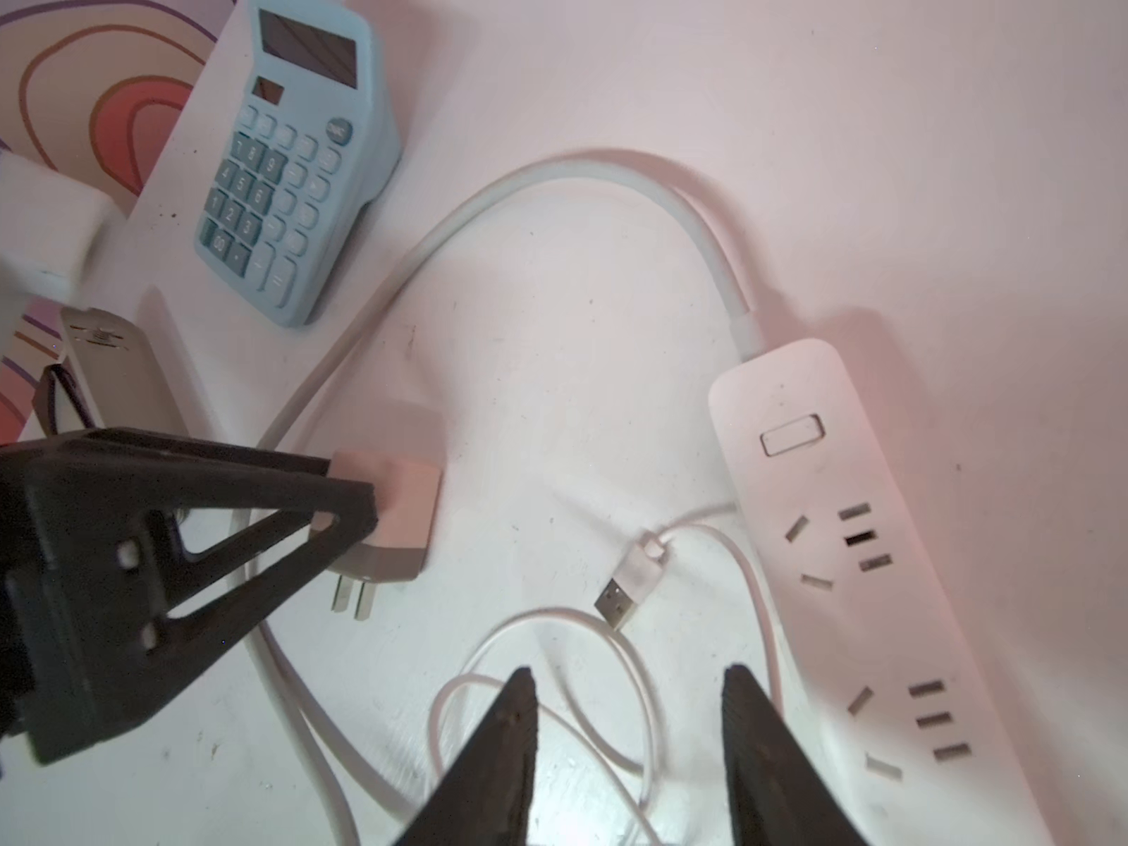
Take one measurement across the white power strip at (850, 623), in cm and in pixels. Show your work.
Real span ≈ 4.0 cm
Opposite edges: (791, 649), (942, 584)
Span in the image = √((942 - 791)² + (649 - 584)²) = 164 px
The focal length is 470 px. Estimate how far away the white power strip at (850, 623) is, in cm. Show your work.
Depth = focal length · real span / span in the image = 470 · 4.0 / 164 = 11.5 cm
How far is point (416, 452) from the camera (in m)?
0.21
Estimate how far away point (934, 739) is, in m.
0.11
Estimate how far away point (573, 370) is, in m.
0.19
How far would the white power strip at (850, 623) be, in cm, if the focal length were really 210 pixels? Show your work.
Depth = focal length · real span / span in the image = 210 · 4.0 / 164 = 5.1 cm
